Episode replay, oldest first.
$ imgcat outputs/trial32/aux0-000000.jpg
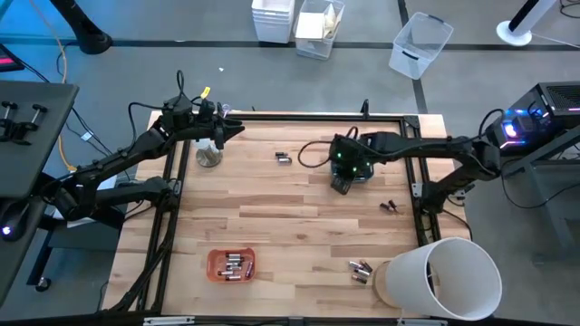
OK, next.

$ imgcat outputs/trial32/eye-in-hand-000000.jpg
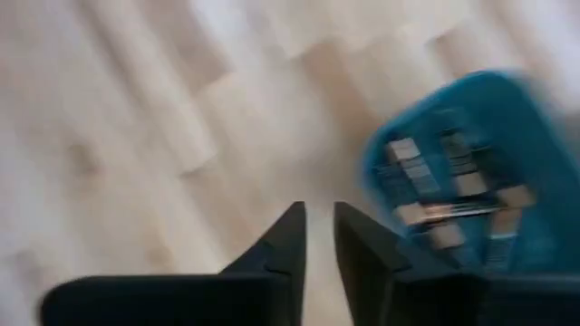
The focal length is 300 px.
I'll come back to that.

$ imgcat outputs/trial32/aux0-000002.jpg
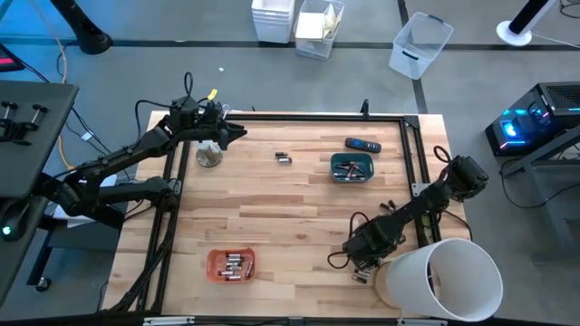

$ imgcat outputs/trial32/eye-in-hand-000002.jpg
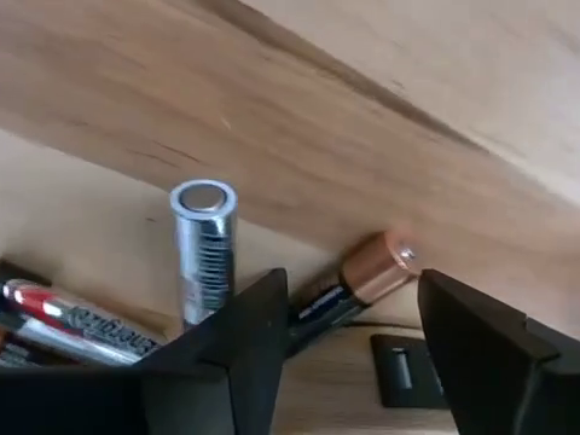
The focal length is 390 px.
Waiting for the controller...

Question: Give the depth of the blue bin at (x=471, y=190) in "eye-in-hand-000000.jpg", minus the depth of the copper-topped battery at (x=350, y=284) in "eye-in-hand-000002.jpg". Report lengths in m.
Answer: 0.11 m

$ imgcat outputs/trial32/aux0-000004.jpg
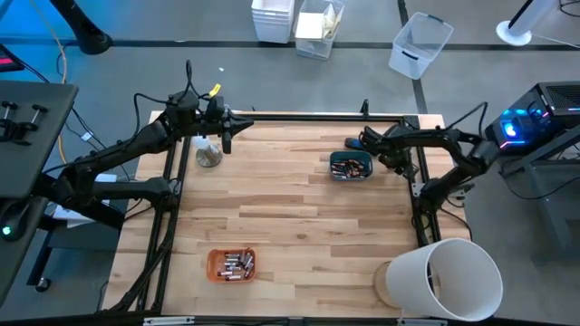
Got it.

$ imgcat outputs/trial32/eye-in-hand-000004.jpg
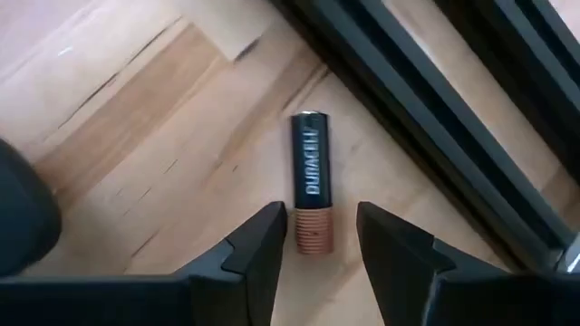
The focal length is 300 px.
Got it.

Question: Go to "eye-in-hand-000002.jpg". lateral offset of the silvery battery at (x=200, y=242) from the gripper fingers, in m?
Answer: left: 0.04 m

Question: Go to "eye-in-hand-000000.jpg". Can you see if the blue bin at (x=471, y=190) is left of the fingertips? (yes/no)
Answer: no

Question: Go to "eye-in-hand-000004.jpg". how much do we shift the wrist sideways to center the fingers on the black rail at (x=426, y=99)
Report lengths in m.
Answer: right: 0.03 m

